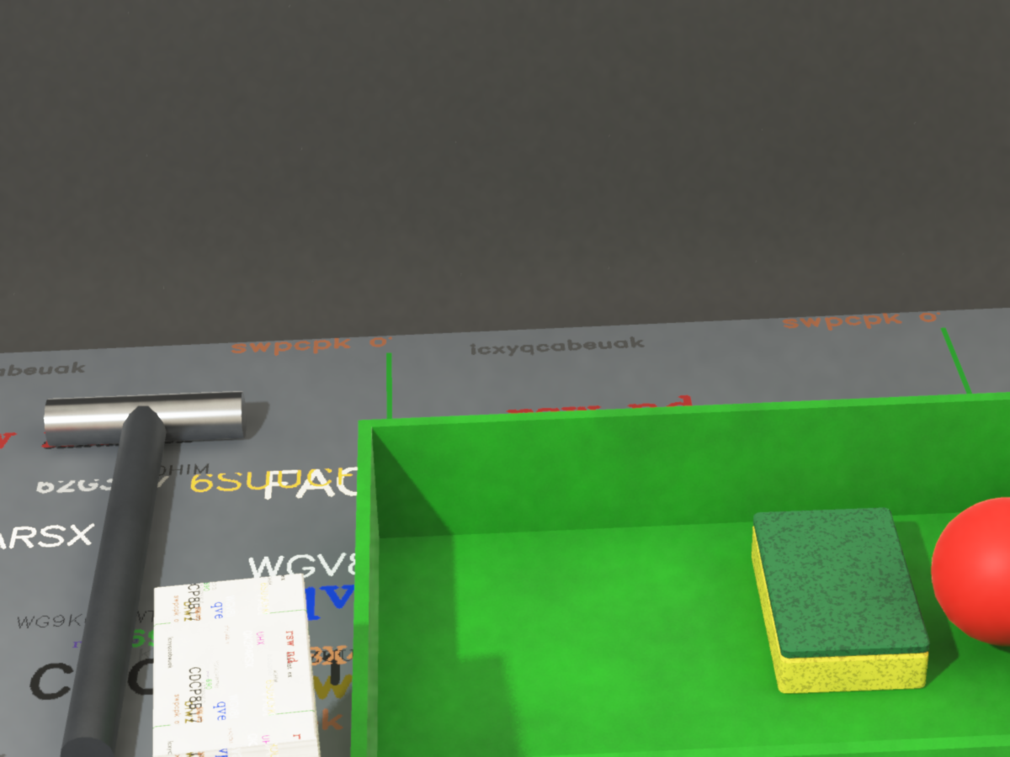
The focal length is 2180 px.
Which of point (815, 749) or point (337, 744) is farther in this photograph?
point (337, 744)

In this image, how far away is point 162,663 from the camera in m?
0.850

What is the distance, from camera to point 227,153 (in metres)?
1.340

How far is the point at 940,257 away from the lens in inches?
55.38

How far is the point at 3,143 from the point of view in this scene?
4.361 ft

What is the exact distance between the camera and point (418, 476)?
1.133 metres

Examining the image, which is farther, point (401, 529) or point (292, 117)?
point (292, 117)

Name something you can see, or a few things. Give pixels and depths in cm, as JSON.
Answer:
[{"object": "hammer", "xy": [125, 534], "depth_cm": 112.6}]

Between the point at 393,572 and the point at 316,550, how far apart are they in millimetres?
48

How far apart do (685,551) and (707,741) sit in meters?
0.143

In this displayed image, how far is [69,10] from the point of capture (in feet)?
4.210

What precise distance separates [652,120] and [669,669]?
0.410 meters

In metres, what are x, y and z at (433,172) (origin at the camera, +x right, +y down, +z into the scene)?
(-0.045, -0.128, 1.354)

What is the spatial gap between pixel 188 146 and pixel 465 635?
1.335 feet

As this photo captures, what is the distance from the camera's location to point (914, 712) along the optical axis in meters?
1.034

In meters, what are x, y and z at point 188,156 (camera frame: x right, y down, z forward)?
(-0.195, -0.136, 1.340)

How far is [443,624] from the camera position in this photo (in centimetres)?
109.5
